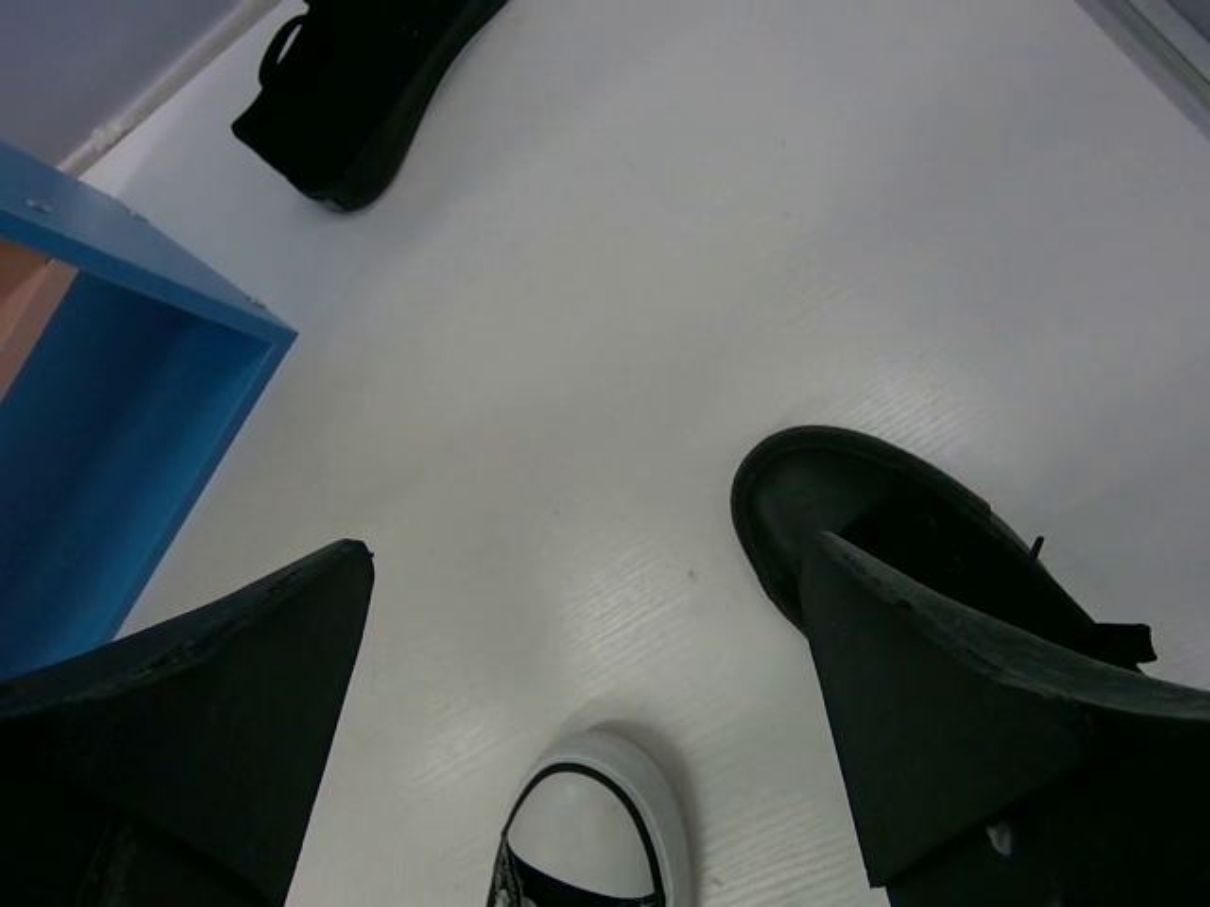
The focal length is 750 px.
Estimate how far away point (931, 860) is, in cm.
9.0
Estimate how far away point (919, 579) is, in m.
0.28
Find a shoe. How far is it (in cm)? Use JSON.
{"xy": [594, 830], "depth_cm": 30.8}
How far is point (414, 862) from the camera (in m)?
0.37
